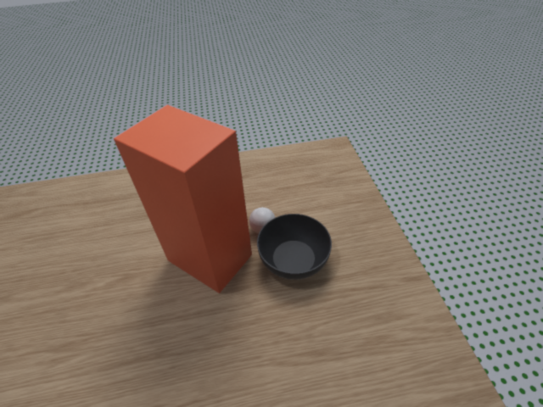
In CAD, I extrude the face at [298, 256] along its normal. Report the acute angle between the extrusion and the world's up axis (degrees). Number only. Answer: 0
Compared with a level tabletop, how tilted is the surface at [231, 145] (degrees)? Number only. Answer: 90
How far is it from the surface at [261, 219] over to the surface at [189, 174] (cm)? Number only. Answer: 21.6
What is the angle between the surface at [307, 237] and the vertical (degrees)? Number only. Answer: 47
